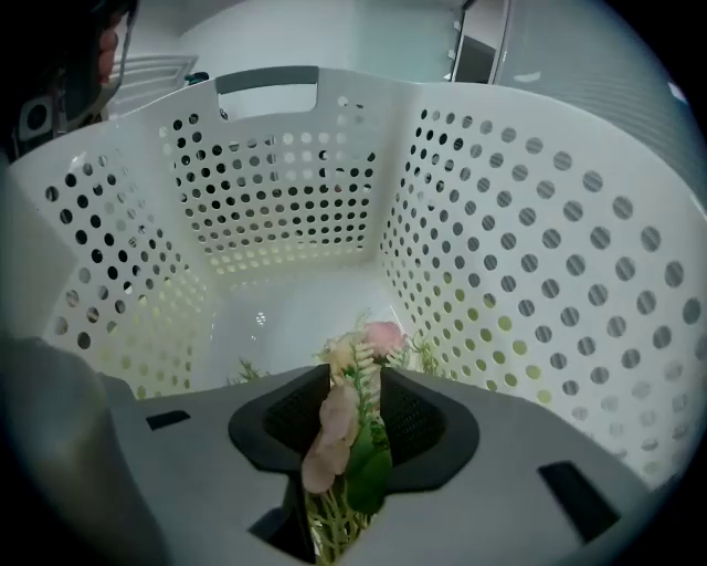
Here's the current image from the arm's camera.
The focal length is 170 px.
Question: What's the distance between the spot at 240,404 and the spot at 281,391 in centimetres?
Answer: 1.9 centimeters

Question: At what distance from the camera does the spot at 240,404 appear in centimetres?
Answer: 5.4 centimeters

Question: Distance of the spot at 281,391 from the lens in centimetres?
Answer: 6.7 centimeters

